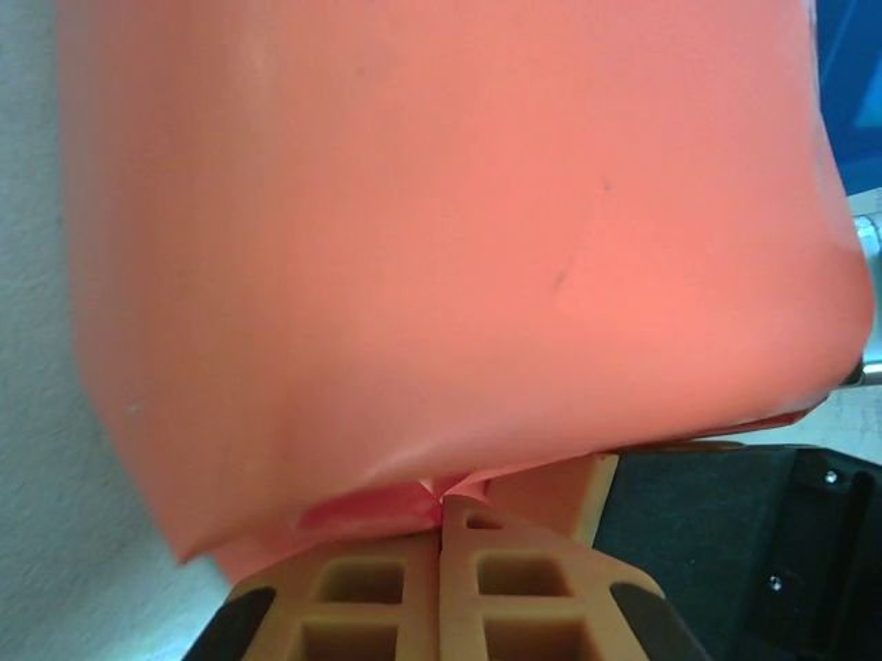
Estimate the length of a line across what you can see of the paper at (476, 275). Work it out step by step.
Actual span: about 15.3 cm
Endpoints: (72, 294), (861, 257)
Span in the image = sqrt((861 - 72)^2 + (294 - 257)^2) = 790 px
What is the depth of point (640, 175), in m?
0.085
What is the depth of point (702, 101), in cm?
9.4
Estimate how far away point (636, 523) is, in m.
0.117
